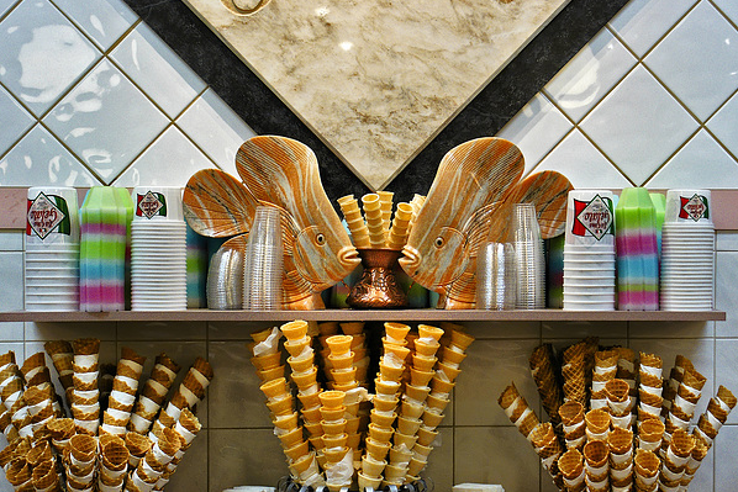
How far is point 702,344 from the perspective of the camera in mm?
1611

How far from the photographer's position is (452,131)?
1.60 m

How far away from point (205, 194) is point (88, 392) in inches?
18.6

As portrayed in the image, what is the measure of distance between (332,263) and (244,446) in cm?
51

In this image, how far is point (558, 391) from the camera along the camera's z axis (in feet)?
4.92

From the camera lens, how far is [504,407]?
1446mm

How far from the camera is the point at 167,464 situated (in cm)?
133

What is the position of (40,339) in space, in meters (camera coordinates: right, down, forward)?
(-0.77, 0.22, 1.56)

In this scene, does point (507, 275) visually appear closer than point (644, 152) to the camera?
Yes

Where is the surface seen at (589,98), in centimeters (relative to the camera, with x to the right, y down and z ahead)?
(53, -36, 162)

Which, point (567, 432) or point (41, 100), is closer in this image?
point (567, 432)

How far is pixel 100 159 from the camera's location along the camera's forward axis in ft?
5.20

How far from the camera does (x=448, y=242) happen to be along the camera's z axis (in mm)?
1420

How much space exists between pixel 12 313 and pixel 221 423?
0.51 metres

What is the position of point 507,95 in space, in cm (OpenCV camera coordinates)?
(33, -36, 160)

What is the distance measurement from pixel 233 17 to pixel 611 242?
0.99 metres

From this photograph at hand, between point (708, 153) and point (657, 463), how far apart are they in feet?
2.54

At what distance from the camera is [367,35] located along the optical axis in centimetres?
159

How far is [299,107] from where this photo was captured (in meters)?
1.59

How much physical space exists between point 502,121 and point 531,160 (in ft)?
0.38
